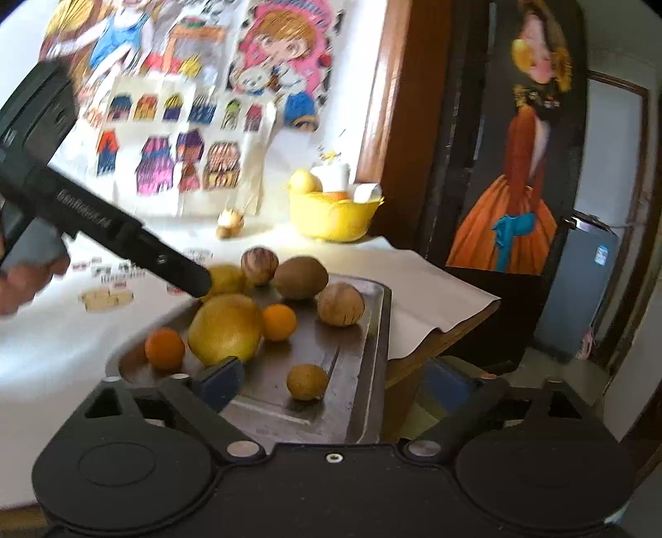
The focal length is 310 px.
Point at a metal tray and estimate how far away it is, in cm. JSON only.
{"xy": [352, 354], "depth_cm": 27.1}
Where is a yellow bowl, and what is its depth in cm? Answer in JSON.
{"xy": [318, 215], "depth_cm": 58.7}
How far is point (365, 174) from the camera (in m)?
0.702
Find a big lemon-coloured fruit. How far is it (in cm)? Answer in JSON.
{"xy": [226, 327], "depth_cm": 21.4}
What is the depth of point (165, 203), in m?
0.507
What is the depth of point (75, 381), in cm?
16.6
